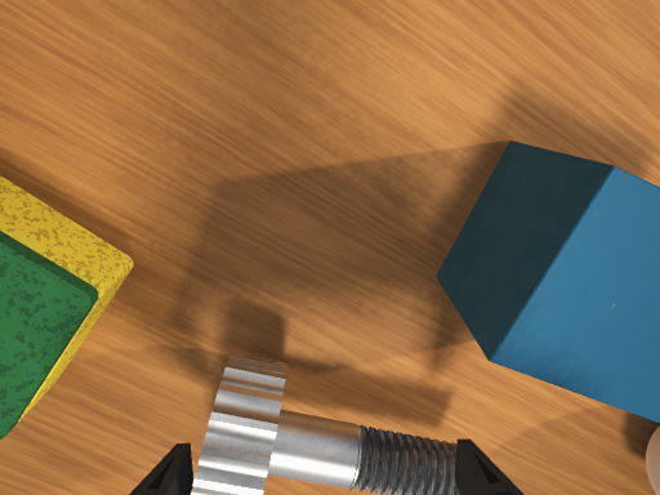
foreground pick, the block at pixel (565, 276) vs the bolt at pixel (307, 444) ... the block
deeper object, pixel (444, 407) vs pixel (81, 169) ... pixel (444, 407)
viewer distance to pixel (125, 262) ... 5.2in
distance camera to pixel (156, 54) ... 4.6in
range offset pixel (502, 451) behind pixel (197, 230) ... 1.3in
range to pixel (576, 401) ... 6.3in
